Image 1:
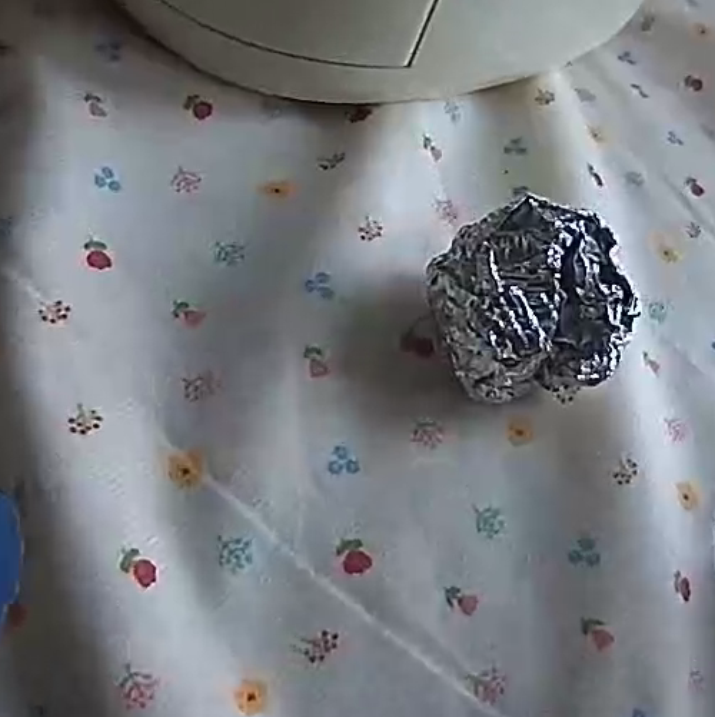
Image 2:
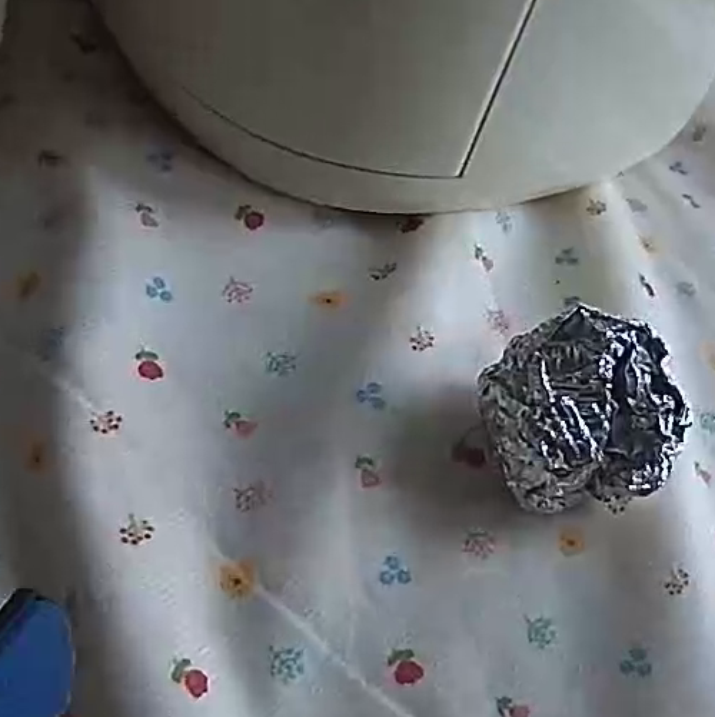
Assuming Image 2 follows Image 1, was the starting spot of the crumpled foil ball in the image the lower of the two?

no

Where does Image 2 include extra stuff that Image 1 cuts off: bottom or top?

top

